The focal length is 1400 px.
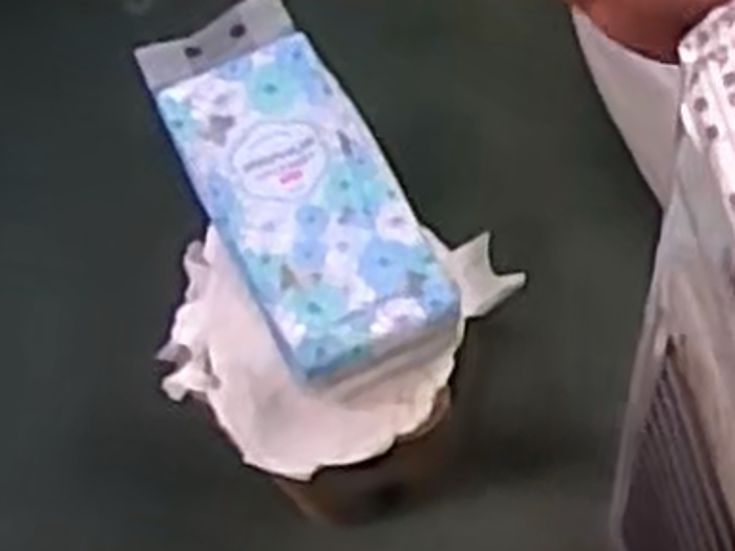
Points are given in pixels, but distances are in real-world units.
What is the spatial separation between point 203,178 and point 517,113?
0.470 m

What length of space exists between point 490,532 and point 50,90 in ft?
2.597

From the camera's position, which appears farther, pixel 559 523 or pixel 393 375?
pixel 559 523

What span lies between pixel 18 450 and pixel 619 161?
767mm

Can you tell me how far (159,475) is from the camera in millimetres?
1642

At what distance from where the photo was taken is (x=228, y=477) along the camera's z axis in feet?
5.377

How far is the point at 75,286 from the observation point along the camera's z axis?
175.0 cm

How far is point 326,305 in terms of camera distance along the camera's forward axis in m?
1.278

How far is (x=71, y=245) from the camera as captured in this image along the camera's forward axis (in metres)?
1.771

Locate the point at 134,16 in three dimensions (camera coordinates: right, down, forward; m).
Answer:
(-0.288, -0.325, 1.854)

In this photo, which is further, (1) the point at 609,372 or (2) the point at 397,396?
(1) the point at 609,372

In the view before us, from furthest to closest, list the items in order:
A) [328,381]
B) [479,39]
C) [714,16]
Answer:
[479,39]
[328,381]
[714,16]

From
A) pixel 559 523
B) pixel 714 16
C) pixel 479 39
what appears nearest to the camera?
pixel 714 16

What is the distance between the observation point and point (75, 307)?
1743 mm

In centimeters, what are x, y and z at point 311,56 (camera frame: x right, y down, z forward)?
(-5.3, -21.3, 140.5)

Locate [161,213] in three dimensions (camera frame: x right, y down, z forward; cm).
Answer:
(-25.0, -7.5, 178.9)

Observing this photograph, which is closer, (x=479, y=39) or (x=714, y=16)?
(x=714, y=16)

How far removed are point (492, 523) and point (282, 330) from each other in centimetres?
41.2

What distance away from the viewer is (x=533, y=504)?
1540 mm

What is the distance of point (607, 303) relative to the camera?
160.6cm

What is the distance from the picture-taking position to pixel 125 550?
1.594 meters

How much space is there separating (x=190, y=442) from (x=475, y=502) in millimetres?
343

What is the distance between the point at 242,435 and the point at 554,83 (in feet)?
2.016
